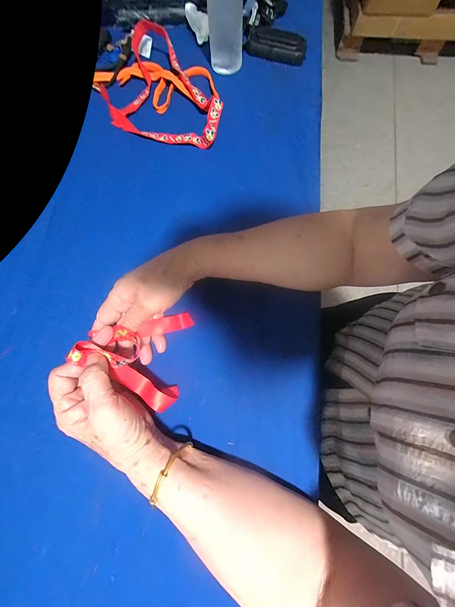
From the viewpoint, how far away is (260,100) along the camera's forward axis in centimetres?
43.0

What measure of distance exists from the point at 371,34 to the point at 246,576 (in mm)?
2540

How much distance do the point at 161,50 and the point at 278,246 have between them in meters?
0.479

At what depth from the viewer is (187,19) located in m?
0.463

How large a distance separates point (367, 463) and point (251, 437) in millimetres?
145

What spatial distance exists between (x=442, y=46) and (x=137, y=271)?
2496mm

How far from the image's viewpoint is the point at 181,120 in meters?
0.432

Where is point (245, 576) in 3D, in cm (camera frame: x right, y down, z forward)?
(1.6, 24.2, 22.9)

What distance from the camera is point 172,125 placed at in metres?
0.431

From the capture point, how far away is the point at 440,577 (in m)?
0.149

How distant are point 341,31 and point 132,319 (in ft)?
7.200

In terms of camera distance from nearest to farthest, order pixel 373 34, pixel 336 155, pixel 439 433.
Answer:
1. pixel 439 433
2. pixel 336 155
3. pixel 373 34

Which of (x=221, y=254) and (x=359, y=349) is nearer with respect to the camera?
(x=221, y=254)

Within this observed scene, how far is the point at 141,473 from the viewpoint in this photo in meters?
0.250

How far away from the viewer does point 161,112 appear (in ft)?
1.424

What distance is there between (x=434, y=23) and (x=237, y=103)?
201.1cm

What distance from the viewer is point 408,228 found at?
0.738 feet

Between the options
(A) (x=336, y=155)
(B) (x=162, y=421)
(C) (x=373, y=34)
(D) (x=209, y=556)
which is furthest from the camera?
(C) (x=373, y=34)

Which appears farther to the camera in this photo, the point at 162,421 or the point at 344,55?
the point at 344,55

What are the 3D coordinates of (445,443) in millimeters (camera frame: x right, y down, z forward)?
(146, 93, 170)

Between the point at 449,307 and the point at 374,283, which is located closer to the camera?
the point at 449,307

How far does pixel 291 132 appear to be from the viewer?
42.1 centimetres

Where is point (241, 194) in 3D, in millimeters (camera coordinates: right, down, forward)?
(26, -198, 448)
